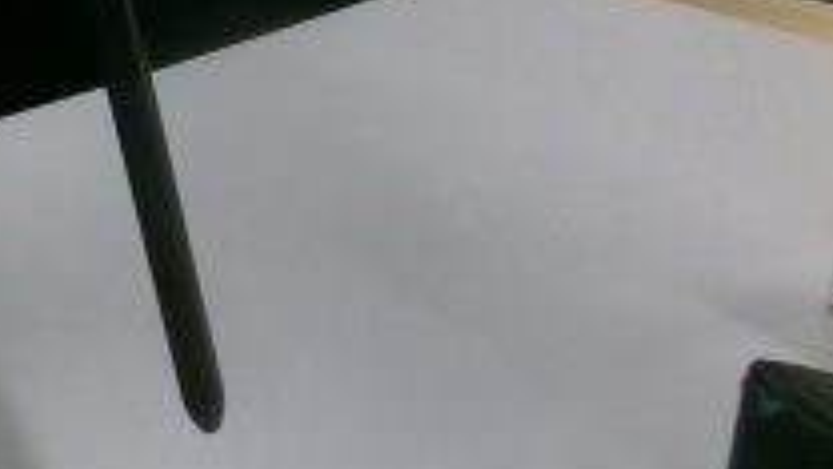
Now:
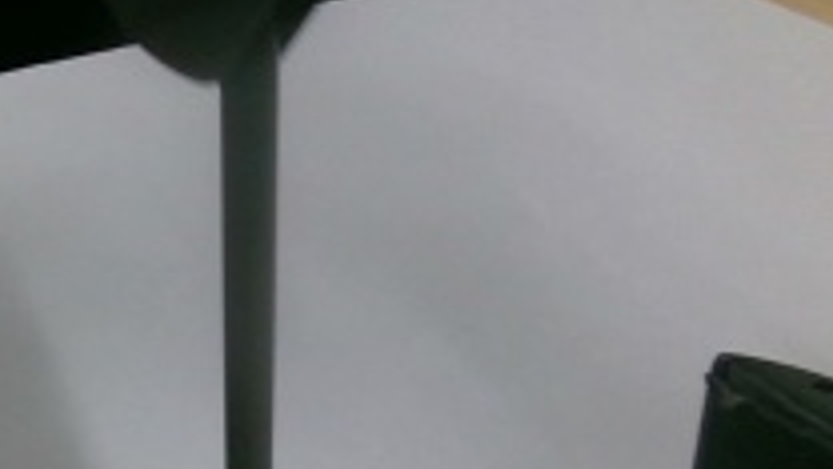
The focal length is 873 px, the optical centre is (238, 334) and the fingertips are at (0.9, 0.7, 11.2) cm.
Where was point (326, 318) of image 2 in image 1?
[264, 311]
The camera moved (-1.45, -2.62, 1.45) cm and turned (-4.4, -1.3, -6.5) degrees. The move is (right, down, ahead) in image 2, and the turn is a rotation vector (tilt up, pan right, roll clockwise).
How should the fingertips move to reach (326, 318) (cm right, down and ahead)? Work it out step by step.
Match in image 1: (264, 311)
Lens distortion: small
Without the rotation = (264, 311) rotated by (4.4, 1.3, 6.5) degrees = (290, 248)
Parallax in y = 248 - 318 = -70 px
Pixels from centre = 248 - 334 = -86 px
Depth = (focal length * move down - pixels from centre * move ahead) / parallax = (873 * (-2.62) - (-86) * 1.45) / (-70) = (-2287.26 - (-124.7)) / (-70) = -2162.56 / (-70) = 30.9 cm
Right of the camera = (x - centre x) * depth / focal length = (326 - 238) * 30.9 / 873 = 3.1 cm
Down from the camera = (y - centre y) * depth / focal length = (318 - 334) * 30.9 / 873 = -0.6 cm
From the fingertips = (right, down, depth) - fingertips = (3.1, -0.6, 30.9) - (0.9, 0.7, 11.2) = (2.2, -1.3, 19.7) cm
If I closed now, would that point be between the fingertips? no
